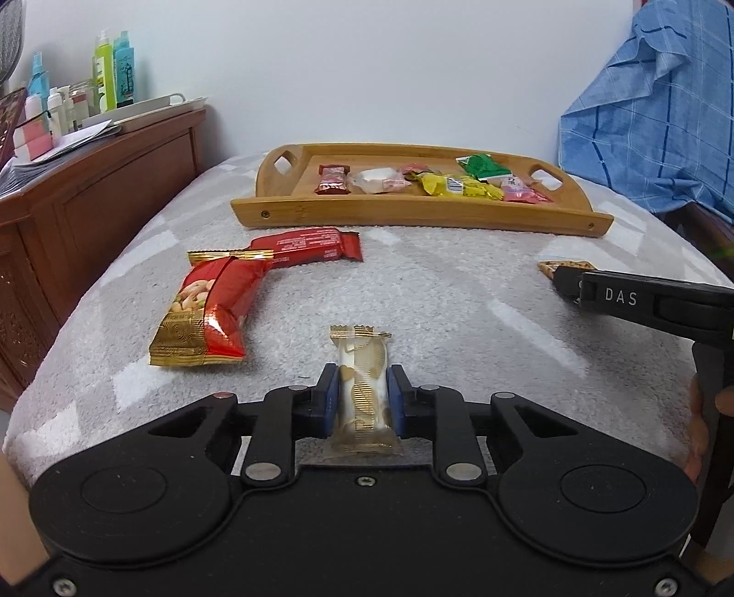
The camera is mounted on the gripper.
**Can you tell how far the red foil packet at pixel x=207, y=317 is from the camera? Reply in plain English.**
Around 16.9cm.

**Can you tell how far the gold-printed white snack at pixel x=363, y=391 is from the camera? Reply in plain English.**
Around 13.4cm.

**Can you tell how far the spot at pixel x=586, y=329 is from the camera? Reply in plain English.**
Around 20.0cm.

**Can you tell how far the wooden tray at pixel x=413, y=216 is from the camera? Reply in plain English.**
Around 29.5cm.

**Can you tell how far the spot at pixel x=90, y=368 is from the camera? Reply in plain English.**
Around 17.5cm.

